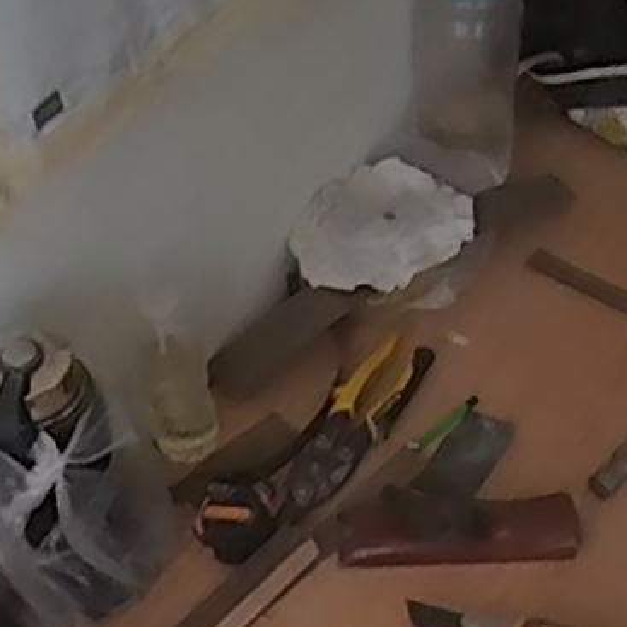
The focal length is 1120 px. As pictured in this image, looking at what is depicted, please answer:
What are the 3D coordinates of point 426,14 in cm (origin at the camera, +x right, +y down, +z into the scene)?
(10.6, -28.0, 106.7)

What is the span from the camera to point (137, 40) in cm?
77.3

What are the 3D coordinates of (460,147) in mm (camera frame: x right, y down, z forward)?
(152, -171, 1162)

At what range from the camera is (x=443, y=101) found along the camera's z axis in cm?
112.9

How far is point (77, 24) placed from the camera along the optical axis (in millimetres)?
712

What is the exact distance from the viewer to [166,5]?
2.568 feet

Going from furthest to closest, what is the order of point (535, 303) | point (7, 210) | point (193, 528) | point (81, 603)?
point (535, 303) → point (193, 528) → point (81, 603) → point (7, 210)

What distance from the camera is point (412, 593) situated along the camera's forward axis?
0.884 metres

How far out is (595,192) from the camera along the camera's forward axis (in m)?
1.275

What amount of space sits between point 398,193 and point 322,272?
0.124m

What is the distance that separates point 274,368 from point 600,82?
470 millimetres

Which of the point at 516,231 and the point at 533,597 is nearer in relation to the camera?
the point at 533,597

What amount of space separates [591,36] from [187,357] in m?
0.675

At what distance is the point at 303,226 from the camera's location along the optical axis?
107.1cm

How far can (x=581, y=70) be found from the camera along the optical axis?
1196 millimetres

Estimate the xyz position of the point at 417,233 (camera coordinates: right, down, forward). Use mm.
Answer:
(97, -74, 1044)

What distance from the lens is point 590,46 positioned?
127.5 centimetres

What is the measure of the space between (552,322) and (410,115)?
247 mm

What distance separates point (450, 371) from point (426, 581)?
23.4cm

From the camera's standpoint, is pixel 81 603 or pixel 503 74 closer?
pixel 81 603

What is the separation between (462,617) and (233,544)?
0.193m

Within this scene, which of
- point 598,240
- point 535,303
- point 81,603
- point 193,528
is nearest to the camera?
point 81,603

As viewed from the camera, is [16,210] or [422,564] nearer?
[16,210]
